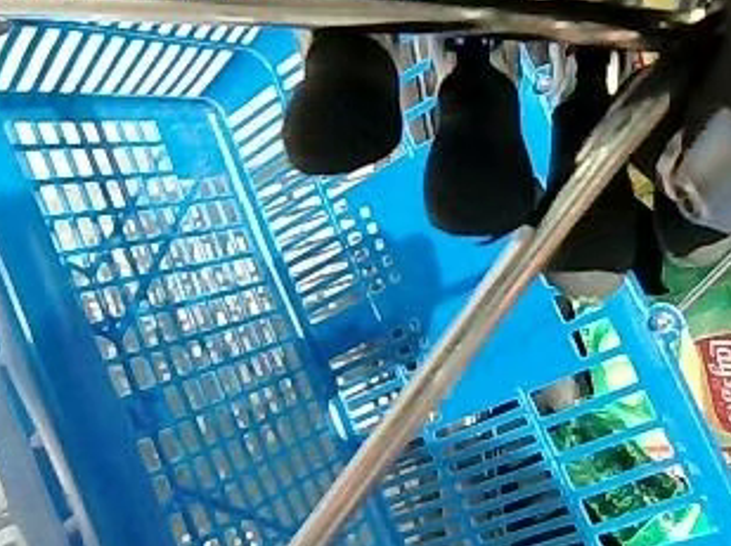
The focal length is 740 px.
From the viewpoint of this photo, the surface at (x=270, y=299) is 41 cm away.
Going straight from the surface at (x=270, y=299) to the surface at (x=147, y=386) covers 8 cm.
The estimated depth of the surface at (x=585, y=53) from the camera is 12 cm.
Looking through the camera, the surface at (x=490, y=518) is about 37 cm away.
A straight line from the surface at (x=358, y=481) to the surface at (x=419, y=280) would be 25 cm long.
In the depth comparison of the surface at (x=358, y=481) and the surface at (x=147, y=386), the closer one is the surface at (x=358, y=481).
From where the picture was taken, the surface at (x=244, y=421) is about 38 cm away.
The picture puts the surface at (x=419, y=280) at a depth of 38 cm.
